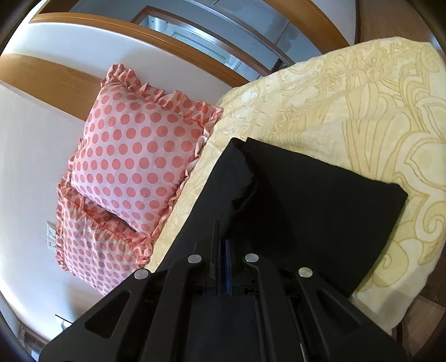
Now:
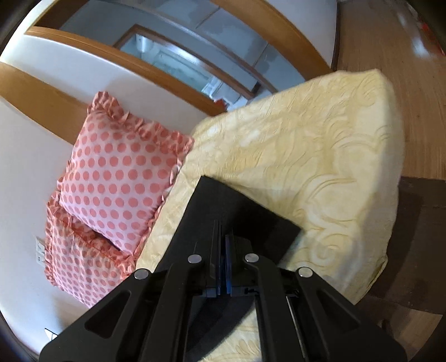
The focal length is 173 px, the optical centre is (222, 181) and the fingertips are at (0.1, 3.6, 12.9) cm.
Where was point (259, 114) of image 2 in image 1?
[311, 73]
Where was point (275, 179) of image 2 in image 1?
[361, 135]
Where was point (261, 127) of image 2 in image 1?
[318, 84]
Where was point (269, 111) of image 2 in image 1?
[324, 70]
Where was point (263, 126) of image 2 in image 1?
[321, 83]
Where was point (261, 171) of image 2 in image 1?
[337, 127]
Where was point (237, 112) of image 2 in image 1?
[279, 73]
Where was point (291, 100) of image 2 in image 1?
[350, 58]
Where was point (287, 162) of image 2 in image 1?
[369, 117]
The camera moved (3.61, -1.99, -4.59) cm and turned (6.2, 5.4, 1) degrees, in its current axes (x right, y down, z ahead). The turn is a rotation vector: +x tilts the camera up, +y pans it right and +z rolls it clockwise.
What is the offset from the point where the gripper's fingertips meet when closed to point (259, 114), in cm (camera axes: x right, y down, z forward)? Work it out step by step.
In image 1: (311, 73)
Lens distortion: too large to triangulate
Depth ≈ 21.8 cm
Right of the camera ≈ 5.0 cm
Down from the camera ≈ -9.2 cm
From the fingertips = (right, down, depth) - fingertips = (5.0, -9.2, 21.8) - (0.1, 3.6, 12.9) = (4.9, -12.8, 8.9) cm
If I closed now, would that point be between the fingertips? no
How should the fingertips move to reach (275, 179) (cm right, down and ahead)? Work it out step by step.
In image 1: (361, 135)
Lens distortion: too large to triangulate
Depth ≈ 14.1 cm
Right of the camera ≈ 4.5 cm
Down from the camera ≈ -0.2 cm
From the fingertips = (right, down, depth) - fingertips = (4.5, -0.2, 14.1) - (0.1, 3.6, 12.9) = (4.4, -3.8, 1.2) cm
If I closed now, would that point be between the fingertips? no
